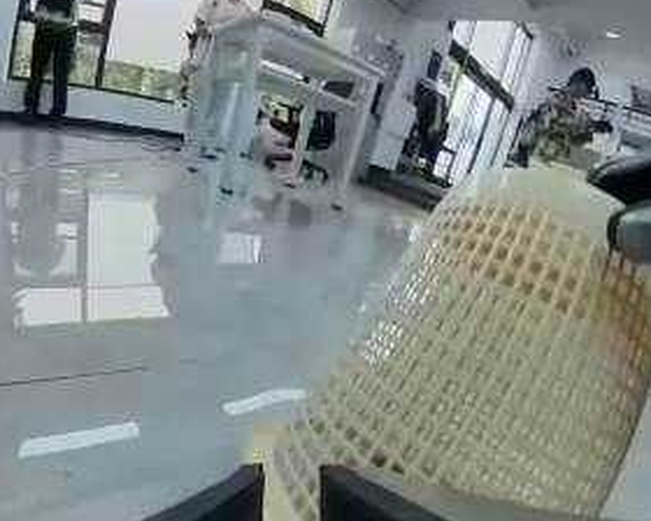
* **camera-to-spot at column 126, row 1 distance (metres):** 2.97
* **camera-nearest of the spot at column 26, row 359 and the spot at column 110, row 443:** spot at column 110, row 443
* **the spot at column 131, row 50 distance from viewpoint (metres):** 3.23
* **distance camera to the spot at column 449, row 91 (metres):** 5.83
